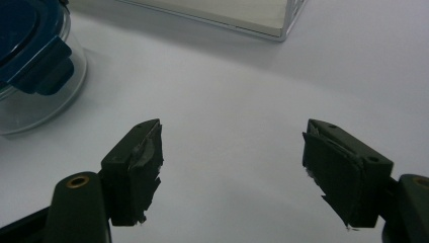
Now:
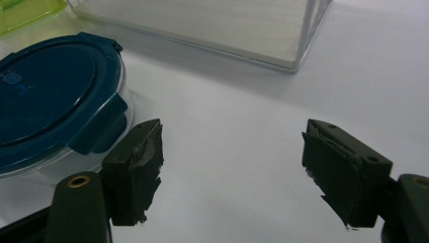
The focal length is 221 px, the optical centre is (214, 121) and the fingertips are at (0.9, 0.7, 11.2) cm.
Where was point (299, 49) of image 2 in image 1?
[287, 15]
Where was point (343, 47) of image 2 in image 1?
[334, 14]
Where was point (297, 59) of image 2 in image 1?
[285, 26]
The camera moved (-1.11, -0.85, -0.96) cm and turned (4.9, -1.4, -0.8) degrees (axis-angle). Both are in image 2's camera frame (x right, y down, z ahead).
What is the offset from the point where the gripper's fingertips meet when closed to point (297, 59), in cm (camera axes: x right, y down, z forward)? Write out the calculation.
Same point in image 1: (285, 26)
Lens distortion: small
Corrected for the turn = (285, 26) rotated by (-4.9, 1.4, 0.8) degrees = (290, 48)
Disparity in y = 48 − 59 = -11 px
Pixels from centre = 48 − 121 = -73 px
Depth = (focal length × move down − pixels from centre × move ahead) / disparity = (221 × (-0.85) − (-73) × (-0.96)) / (-11) = (-187.85 − 70.08) / (-11) = -257.93 / (-11) = 23.4 cm
Right of the camera ≈ 9.0 cm
Down from the camera ≈ -6.6 cm
From the fingertips = (right, down, depth) − fingertips = (9.0, -6.6, 23.4) − (0.9, 0.7, 11.2) = (8.1, -7.3, 12.2) cm
Between the fingers? no
